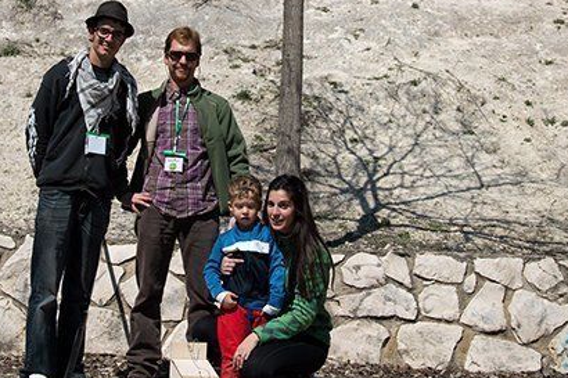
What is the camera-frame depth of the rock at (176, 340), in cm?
591.0
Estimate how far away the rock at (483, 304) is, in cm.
603.9
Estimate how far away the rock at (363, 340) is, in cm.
595.7
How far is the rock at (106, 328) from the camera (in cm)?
596.5
